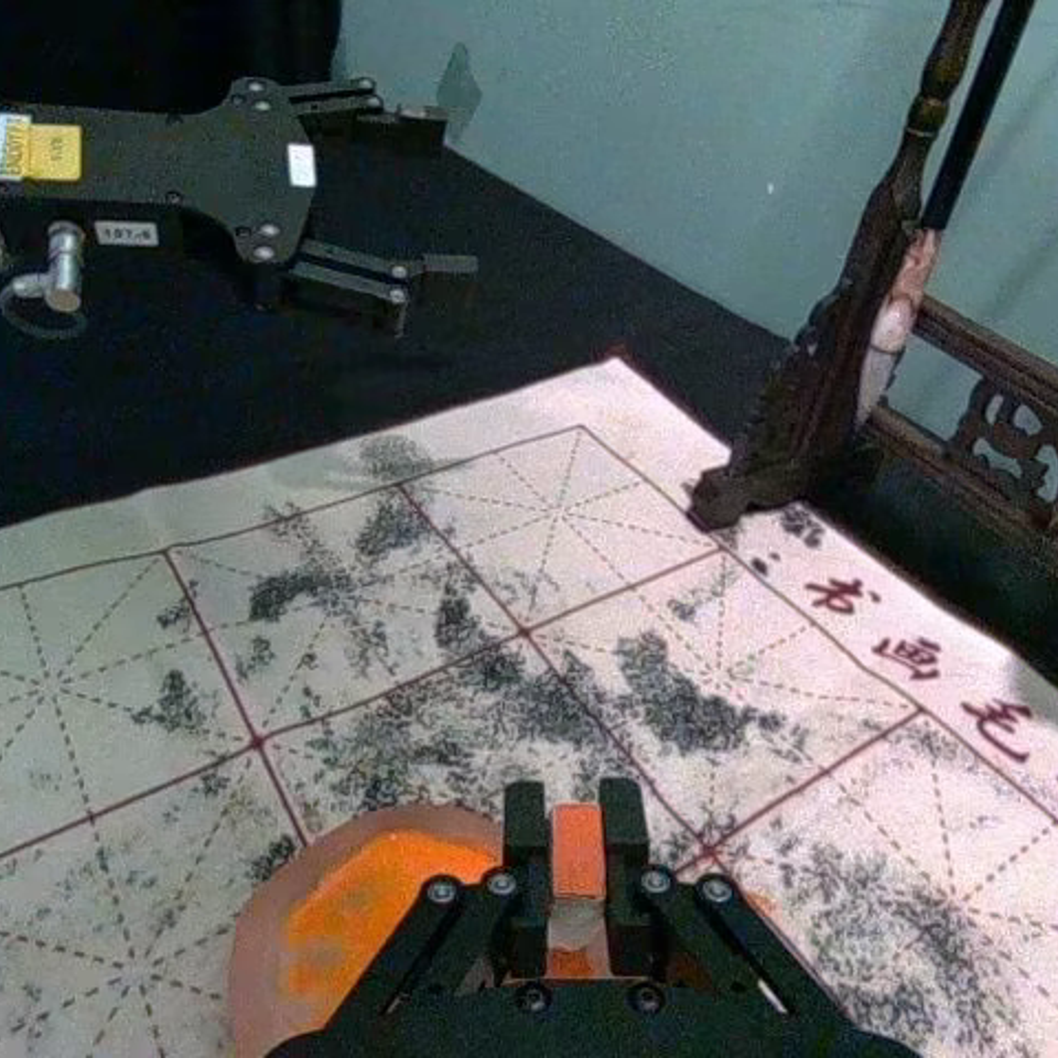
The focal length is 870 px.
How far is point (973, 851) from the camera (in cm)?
25.6
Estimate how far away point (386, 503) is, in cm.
36.3
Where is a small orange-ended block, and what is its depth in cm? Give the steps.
Pixel: (576, 825)
Edges: (578, 805), (578, 898)
Size in pixels = 898 − 805 = 93 px
True size ≈ 1.6 cm
Distance = focal length × true size ÷ size in pixels = 870 × 1.6 ÷ 93 = 15.0 cm
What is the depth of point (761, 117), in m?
0.47
